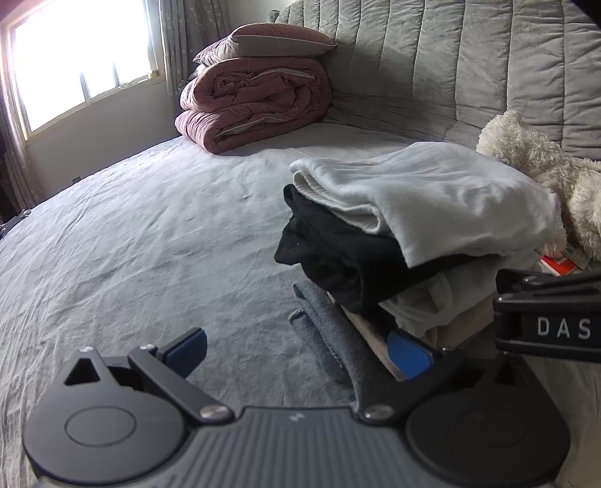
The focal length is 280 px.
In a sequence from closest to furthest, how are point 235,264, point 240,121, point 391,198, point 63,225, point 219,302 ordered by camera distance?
point 391,198, point 219,302, point 235,264, point 63,225, point 240,121

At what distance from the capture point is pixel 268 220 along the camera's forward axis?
41.8cm

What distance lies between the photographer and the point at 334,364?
0.697 ft

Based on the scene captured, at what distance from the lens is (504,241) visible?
0.413 ft

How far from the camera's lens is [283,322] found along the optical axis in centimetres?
26.4

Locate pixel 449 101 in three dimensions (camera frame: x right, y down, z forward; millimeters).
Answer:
(368, -394, 517)

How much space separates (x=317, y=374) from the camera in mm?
217

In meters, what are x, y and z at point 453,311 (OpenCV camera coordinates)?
(0.088, 0.026, 0.139)

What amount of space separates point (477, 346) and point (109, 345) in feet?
1.245

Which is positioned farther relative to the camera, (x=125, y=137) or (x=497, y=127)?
(x=125, y=137)

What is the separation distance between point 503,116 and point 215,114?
2.604ft

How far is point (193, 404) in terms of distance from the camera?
63mm

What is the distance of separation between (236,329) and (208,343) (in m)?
0.031

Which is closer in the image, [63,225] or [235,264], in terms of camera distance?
[235,264]

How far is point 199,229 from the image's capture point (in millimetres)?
433

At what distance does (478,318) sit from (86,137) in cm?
260.9

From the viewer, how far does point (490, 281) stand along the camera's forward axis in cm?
15.4

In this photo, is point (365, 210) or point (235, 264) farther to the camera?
point (235, 264)

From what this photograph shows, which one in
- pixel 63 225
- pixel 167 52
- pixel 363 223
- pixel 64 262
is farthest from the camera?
pixel 167 52

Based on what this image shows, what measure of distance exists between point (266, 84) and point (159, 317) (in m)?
0.819

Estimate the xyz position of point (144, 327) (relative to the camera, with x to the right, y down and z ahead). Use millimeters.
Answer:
(-170, 69, 279)

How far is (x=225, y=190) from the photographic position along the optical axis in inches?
21.22

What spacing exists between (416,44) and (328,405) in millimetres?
822
